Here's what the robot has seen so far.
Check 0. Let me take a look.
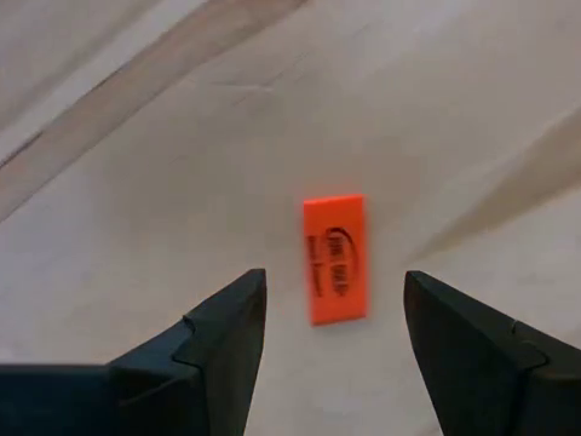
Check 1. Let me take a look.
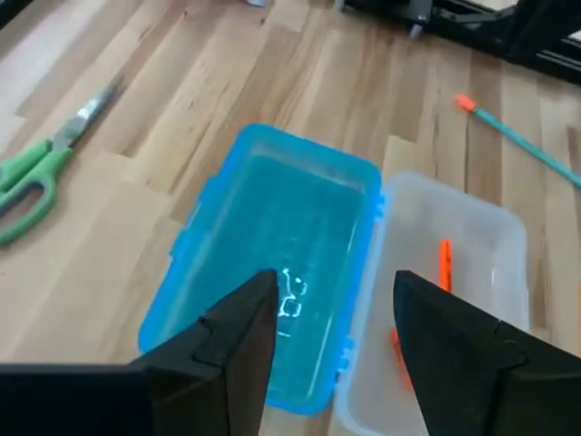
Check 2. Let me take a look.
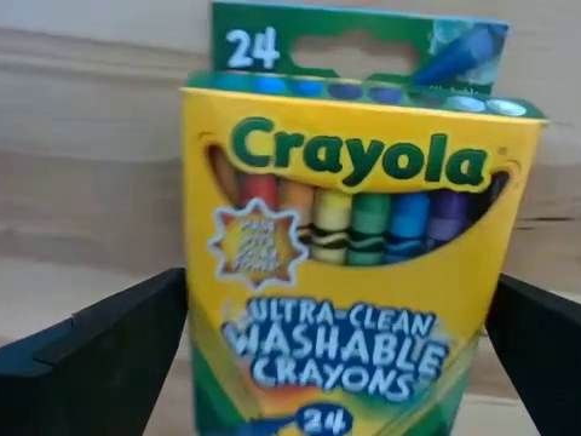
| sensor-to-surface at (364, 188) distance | 8 cm |
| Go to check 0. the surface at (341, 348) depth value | 16 cm |
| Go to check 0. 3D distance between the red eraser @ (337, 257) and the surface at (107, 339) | 9 cm |
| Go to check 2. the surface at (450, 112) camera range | 7 cm |
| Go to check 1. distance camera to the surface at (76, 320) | 29 cm |
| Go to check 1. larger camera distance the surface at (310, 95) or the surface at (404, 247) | The surface at (310, 95) |
